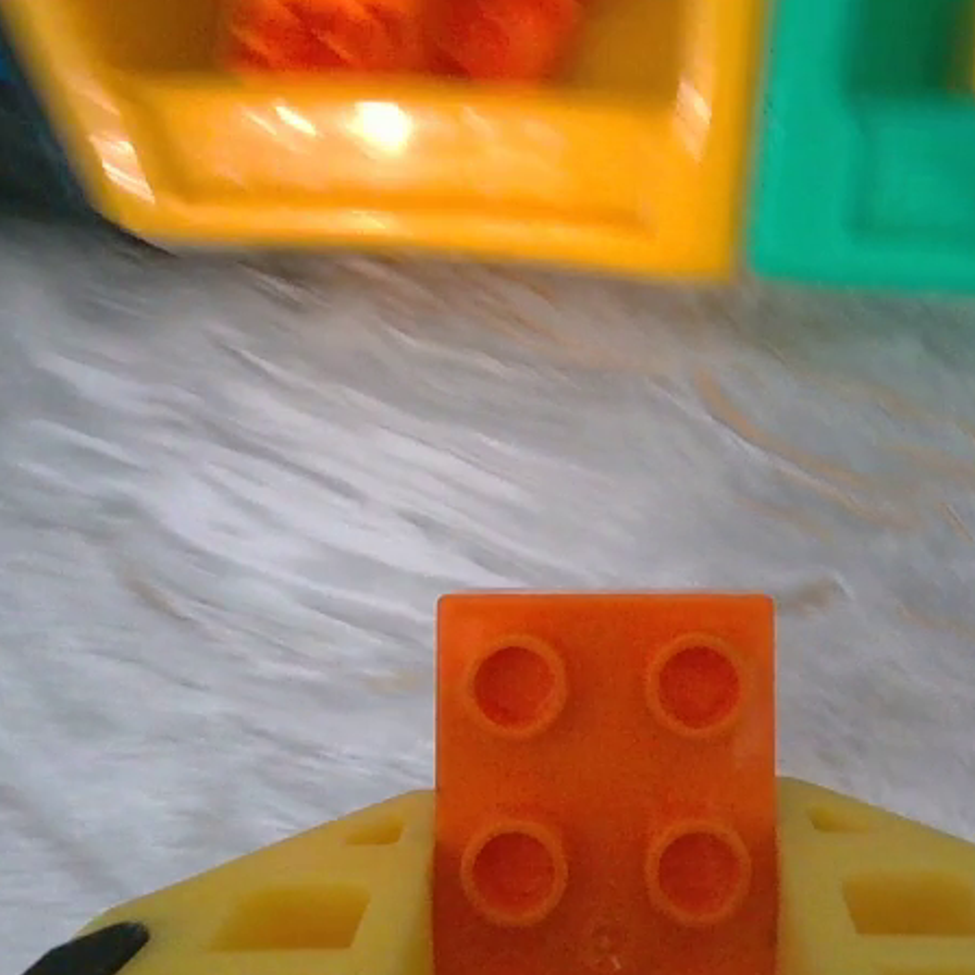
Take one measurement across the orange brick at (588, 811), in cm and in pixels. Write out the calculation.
Physical span ~ 2.9 cm
Edge pixels: (436, 811), (775, 811)
Span in pixels = 775 - 436 = 339 px
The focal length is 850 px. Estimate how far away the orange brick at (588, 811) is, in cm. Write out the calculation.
Distance = focal length * physical span / span in pixels = 850 * 2.9 / 339 = 7.3 cm
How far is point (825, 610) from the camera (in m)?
0.165
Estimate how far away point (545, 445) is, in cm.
17.7
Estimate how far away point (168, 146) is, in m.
0.151
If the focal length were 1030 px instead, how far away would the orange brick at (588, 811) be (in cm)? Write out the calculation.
Distance = focal length * physical span / span in pixels = 1030 * 2.9 / 339 = 8.8 cm
